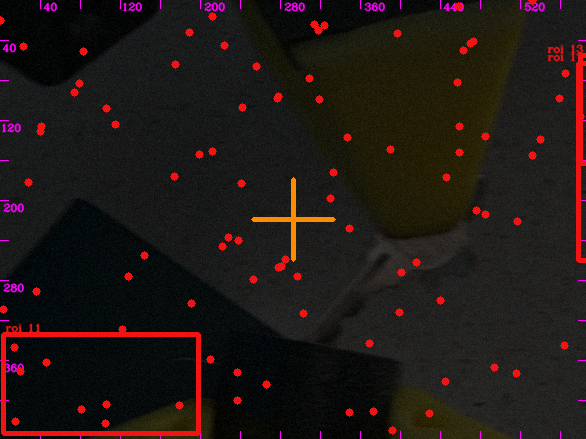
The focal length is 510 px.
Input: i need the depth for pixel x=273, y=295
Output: Approx. 23.5 centimeters.
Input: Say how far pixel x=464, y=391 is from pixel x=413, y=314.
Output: Approx. 3.7 centimeters.
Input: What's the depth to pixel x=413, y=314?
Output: Approx. 22.4 centimeters.
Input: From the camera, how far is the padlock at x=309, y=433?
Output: Approx. 8.1 centimeters.
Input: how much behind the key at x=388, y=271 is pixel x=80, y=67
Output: Approx. 4.9 centimeters.
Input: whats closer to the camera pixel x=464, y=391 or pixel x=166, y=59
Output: Pixel x=464, y=391.
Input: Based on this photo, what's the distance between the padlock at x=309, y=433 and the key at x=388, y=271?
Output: Approx. 3.2 centimeters.
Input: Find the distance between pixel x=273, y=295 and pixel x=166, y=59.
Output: Approx. 15.5 centimeters.
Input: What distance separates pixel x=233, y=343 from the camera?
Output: Approx. 8.9 centimeters.
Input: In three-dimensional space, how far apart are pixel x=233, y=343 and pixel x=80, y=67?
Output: Approx. 9.6 centimeters.
